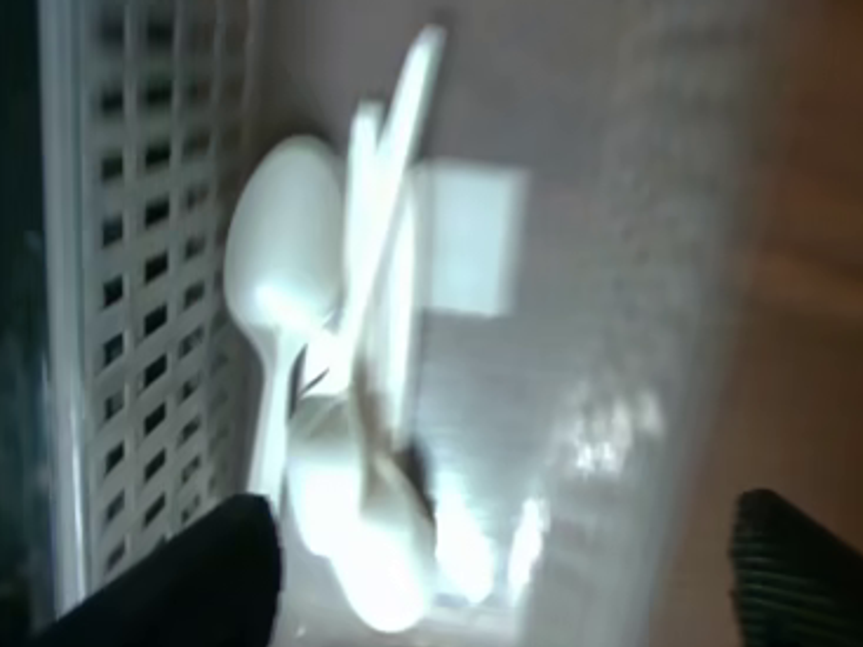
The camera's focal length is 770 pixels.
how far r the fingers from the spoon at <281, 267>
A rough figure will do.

Looks like 15 cm.

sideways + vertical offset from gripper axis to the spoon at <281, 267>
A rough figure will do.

The gripper should go 6 cm to the left and 2 cm down.

